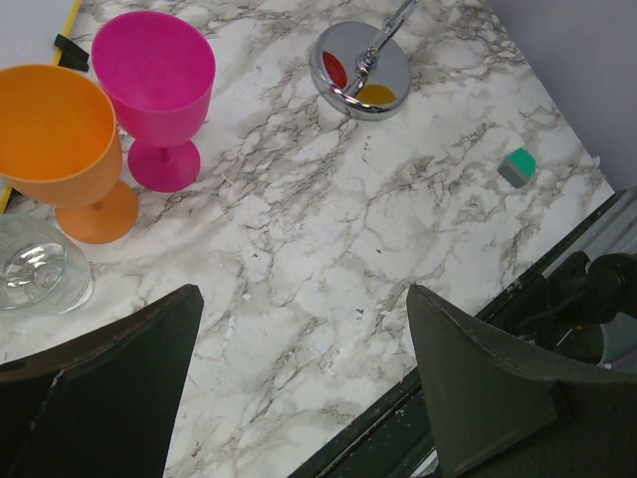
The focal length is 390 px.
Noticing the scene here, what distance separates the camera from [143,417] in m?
0.101

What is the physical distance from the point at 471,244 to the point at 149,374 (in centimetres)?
50.0

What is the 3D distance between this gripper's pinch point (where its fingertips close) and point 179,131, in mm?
221

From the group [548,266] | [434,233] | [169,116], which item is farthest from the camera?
[548,266]

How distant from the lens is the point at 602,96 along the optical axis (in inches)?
25.23

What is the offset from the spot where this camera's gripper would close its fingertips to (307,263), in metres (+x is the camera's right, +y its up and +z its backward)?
(-0.010, -0.004, -0.304)

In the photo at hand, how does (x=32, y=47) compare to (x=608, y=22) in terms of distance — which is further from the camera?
(x=608, y=22)

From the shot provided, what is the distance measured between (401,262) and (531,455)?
432mm

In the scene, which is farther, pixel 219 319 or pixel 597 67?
pixel 597 67

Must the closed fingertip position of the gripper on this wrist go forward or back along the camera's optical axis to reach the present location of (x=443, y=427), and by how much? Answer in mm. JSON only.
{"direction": "back", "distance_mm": 42}

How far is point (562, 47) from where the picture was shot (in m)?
0.649

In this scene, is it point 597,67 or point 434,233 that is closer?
point 434,233

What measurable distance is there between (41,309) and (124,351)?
25.5 cm

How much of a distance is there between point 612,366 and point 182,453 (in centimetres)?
59.0

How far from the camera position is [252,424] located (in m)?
0.392

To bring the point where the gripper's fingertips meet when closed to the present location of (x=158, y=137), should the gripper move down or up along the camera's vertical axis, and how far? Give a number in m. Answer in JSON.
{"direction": "up", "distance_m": 0.103}

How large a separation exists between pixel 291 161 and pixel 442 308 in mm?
390

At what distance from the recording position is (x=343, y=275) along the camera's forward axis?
464mm

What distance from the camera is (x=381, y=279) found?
0.478m

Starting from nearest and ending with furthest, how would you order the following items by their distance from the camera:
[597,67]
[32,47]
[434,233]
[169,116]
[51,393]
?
[51,393], [169,116], [32,47], [434,233], [597,67]

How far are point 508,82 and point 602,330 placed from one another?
1.368 feet

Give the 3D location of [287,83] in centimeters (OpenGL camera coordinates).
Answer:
(-4.5, 20.8, -50.5)

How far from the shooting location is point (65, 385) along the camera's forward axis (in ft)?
0.229

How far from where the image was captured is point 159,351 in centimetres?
11.0

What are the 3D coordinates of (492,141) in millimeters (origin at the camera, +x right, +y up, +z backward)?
(262, 157, -597)

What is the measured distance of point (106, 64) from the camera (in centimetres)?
28.5

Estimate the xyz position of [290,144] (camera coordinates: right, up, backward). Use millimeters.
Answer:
(-39, 123, -484)
